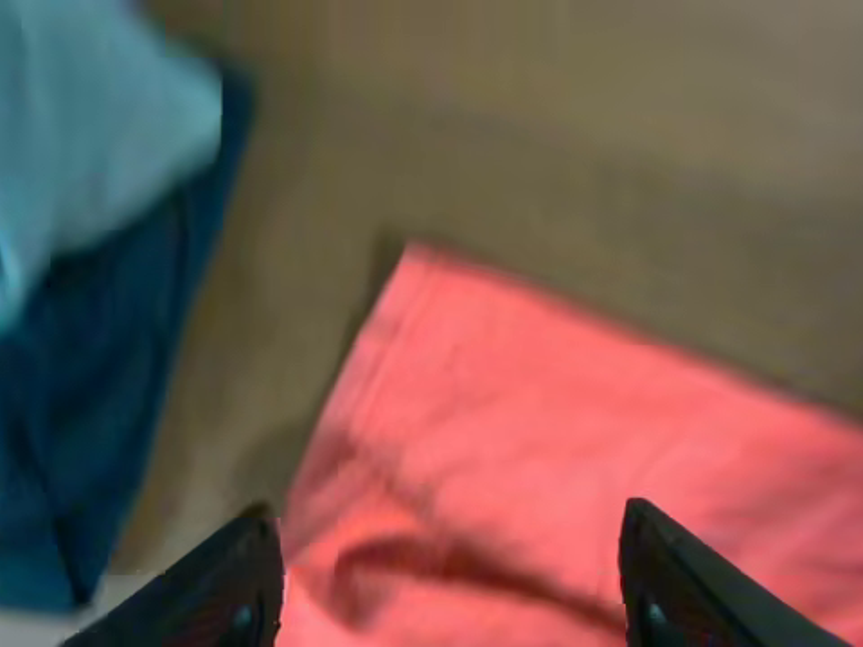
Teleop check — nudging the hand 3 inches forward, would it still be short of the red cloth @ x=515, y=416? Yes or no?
yes
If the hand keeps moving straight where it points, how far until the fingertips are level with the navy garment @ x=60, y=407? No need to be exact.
10 centimeters
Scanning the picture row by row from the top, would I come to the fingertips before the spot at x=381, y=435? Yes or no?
no
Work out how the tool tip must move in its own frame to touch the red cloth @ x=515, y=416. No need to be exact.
3 centimeters to the right, 9 centimeters down and 15 centimeters forward
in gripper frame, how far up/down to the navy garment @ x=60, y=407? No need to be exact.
5 centimeters down
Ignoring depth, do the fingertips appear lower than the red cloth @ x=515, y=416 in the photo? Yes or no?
yes
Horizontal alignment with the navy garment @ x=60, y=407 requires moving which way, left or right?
left
